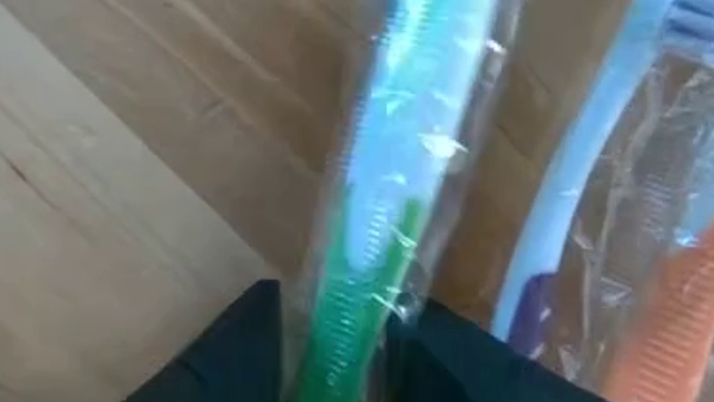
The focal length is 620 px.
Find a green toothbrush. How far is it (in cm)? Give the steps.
Pixel: (414, 104)
Edge pixels: (344, 176), (434, 201)
Size in the image = √((434 - 344)² + (201 - 176)²) = 93 px
Physical size ≈ 1.3 cm
Depth = focal length × physical size / size in the image = 620 × 1.3 / 93 = 8.7 cm
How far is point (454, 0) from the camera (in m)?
0.08
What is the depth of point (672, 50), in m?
0.09
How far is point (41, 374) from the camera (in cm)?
10.6
